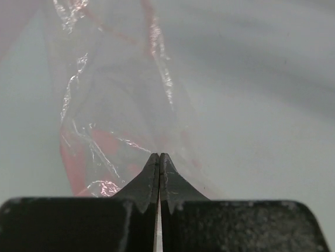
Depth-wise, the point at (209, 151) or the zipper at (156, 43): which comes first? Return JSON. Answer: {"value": "point at (209, 151)"}
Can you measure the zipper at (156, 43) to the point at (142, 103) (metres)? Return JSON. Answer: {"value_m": 0.134}
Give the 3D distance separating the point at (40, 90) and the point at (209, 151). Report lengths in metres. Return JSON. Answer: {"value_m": 0.347}
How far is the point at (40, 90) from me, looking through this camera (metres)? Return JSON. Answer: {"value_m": 0.443}
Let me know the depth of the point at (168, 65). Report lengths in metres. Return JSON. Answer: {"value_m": 0.448}
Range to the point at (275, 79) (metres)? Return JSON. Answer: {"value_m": 0.429}
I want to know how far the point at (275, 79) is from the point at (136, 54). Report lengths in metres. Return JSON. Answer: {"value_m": 0.272}
